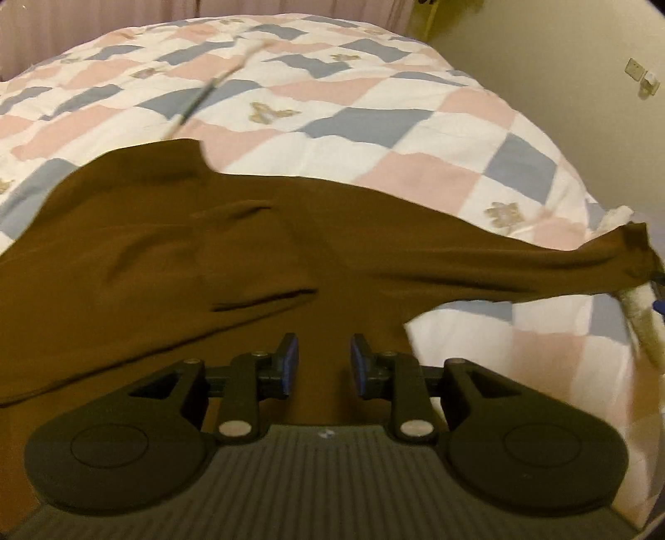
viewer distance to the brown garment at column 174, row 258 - 21.6 centimeters
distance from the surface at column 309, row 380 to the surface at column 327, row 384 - 1.2 centimeters
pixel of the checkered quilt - column 374, row 108
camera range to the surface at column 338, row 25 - 76.0 centimeters
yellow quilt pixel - not in view
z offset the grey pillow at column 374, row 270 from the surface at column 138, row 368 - not in the image
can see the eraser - no
